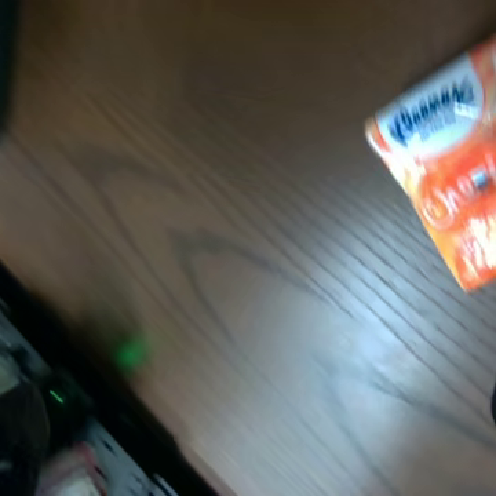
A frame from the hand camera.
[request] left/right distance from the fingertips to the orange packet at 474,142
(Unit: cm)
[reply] right 7.1 cm
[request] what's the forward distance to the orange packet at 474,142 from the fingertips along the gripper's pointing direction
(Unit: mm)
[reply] 75 mm
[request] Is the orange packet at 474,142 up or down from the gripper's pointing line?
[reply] up
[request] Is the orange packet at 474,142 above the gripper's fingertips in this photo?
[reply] yes
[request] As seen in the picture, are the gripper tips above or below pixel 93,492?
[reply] above
